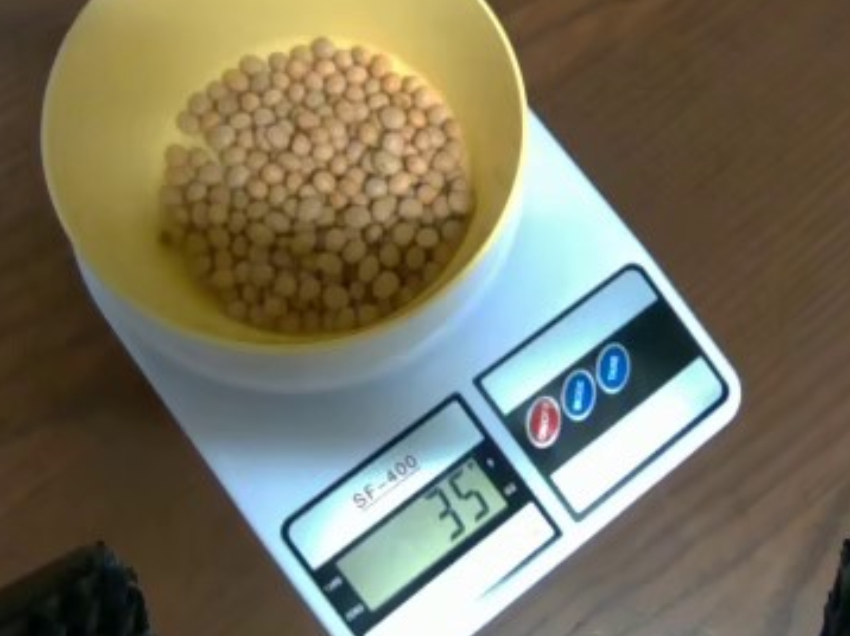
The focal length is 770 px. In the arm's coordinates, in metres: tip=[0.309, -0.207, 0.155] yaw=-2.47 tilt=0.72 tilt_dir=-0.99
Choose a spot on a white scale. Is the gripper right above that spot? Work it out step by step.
White scale: at (423, 482)
Spot straight below the gripper: (448, 561)
Offset right in the image ≈ -0.008 m
Offset up in the image ≈ 0.023 m
Image right, in the arm's axes = (cos(yaw), sin(yaw)) = (cos(-2.47), sin(-2.47)) = (-0.783, -0.622)
Image up, in the arm's axes = (-sin(yaw), cos(yaw)) = (0.622, -0.783)
Move = offset right × image right + offset up × image up = -0.008 × (-0.783, -0.622) + 0.023 × (0.622, -0.783) = (0.021, -0.013) m
Goal = tip + move = (0.309, -0.207) + (0.021, -0.013) = (0.330, -0.220) m
Length of the move = √(0.021² + (-0.013)²) = 0.025 m
Lined up (within 0.02 m)? 0.025 ≥ 0.02, so no
